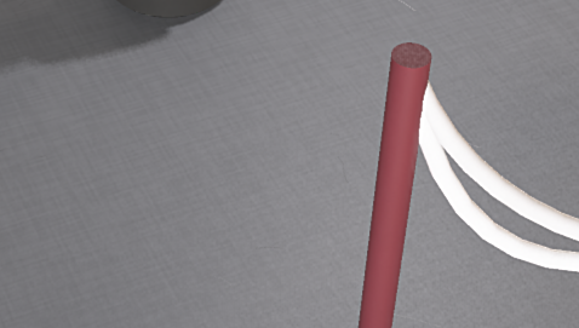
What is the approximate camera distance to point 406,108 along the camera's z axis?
1.567 feet

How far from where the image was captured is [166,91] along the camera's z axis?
37.60 inches

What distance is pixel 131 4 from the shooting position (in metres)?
1.008

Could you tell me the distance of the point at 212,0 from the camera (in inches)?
39.96

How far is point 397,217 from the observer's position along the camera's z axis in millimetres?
515

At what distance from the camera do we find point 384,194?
1.665 ft

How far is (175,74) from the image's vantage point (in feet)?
3.176

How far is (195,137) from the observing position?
0.924m
